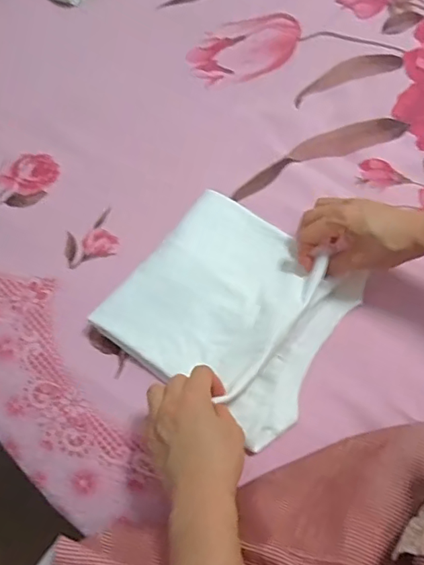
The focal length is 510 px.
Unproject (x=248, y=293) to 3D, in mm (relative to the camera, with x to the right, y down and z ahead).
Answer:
(42, 14, 569)

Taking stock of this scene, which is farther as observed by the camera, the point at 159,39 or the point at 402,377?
the point at 159,39

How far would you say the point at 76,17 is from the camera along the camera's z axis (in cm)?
84.2

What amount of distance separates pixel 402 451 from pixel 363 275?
0.214 m

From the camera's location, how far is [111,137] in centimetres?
72.0

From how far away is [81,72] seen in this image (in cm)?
77.5

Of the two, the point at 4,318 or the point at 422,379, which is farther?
the point at 4,318

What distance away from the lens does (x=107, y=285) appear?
0.623 m

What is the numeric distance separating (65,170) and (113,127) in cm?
8.7

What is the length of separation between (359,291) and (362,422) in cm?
14.5

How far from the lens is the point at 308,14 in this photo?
0.787m

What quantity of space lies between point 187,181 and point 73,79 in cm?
23.2

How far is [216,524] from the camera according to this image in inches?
14.41

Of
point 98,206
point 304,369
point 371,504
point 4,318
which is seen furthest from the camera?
point 98,206

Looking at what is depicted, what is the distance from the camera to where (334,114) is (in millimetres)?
701

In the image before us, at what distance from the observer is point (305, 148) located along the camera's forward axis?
683mm

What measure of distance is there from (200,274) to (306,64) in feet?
1.263

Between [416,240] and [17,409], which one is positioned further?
[17,409]

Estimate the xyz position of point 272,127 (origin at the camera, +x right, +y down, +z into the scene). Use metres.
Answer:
(0.086, -0.211, 0.718)

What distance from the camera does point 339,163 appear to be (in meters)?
0.672

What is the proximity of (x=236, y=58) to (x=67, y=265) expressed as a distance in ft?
1.304

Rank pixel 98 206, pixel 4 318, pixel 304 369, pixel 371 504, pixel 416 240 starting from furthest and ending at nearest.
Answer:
pixel 98 206 > pixel 4 318 > pixel 304 369 > pixel 416 240 > pixel 371 504

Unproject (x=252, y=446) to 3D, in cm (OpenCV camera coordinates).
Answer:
(4.3, 16.7, 50.7)
